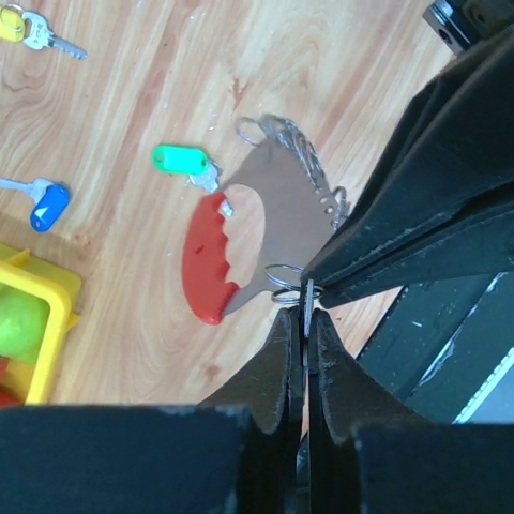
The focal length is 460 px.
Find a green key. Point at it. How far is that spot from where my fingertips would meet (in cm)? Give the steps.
Where the fingertips would meet: at (305, 315), depth ≈ 14.9 cm
Green key: at (176, 160), depth ≈ 38.0 cm
Ahead = object depth − fingertip depth = 38.0 − 14.9 = 23.1 cm
Right of the fingertips ≈ -10.8 cm
Down from the fingertips ≈ -10.1 cm
Distance = √(ahead² + right² + down²) = √(23.1² + (-10.8)² + (-10.1)²) = 27.4 cm
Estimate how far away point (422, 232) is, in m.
0.119
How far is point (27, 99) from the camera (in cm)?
37.5
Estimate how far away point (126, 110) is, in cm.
37.5
